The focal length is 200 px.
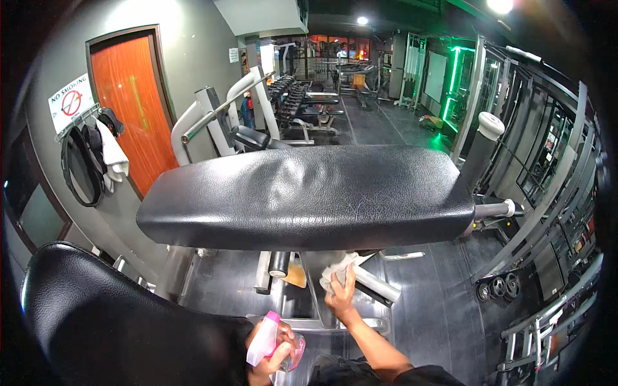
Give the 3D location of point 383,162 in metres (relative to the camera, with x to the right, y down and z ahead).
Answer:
(0.104, -0.055, 0.254)

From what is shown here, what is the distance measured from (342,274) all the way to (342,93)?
5.671 meters

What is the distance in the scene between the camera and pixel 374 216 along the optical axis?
8.29 inches

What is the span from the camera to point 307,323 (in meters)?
1.057

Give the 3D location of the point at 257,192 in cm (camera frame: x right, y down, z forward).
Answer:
(-6.5, -1.4, 25.2)

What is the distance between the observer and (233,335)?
24.5 cm

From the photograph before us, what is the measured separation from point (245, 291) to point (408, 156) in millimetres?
1600

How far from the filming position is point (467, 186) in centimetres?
21.1

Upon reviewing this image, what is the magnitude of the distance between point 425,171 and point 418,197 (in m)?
0.051

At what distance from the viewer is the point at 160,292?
23.1 centimetres

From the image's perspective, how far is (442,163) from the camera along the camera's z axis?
24.3 centimetres

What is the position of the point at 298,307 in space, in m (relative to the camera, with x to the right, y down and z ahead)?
(-0.070, 0.852, 1.457)

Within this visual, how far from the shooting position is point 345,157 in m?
0.271

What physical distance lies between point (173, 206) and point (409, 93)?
597.8 cm

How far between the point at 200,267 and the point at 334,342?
137.3cm

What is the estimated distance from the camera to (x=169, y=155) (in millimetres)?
1320

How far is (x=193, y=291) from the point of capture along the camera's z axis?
1423mm

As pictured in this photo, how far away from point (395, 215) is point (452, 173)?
0.418 feet
